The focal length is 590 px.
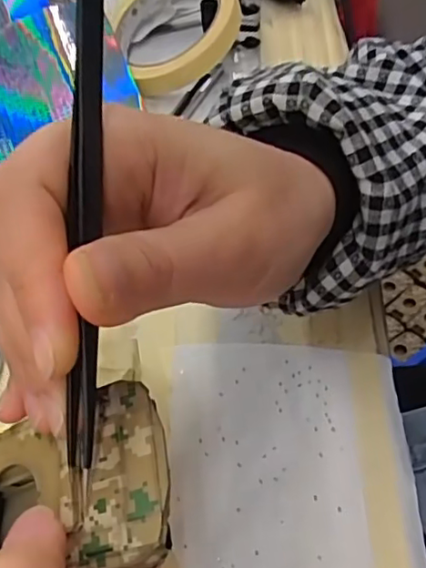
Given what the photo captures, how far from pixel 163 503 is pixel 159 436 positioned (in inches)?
0.70

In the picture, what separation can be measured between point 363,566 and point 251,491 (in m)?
0.055

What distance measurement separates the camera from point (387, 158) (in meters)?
0.233

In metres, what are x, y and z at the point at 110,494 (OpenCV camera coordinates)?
(-0.026, 0.055, 0.143)

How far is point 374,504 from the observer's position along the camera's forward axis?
240 mm

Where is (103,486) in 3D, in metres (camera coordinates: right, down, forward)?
(-0.029, 0.053, 0.145)

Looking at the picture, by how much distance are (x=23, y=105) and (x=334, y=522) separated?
0.320m

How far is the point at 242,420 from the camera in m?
0.268

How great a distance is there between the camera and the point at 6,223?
0.137m

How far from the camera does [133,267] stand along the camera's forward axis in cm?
14.2

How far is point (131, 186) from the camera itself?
6.40 inches

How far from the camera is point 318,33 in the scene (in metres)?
0.472

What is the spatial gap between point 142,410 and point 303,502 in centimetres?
12.2

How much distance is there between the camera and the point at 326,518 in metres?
0.236

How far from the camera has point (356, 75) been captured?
280mm

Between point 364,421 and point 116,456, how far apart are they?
152 mm

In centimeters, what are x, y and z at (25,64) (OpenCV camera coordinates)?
(-12.1, -13.6, 41.3)
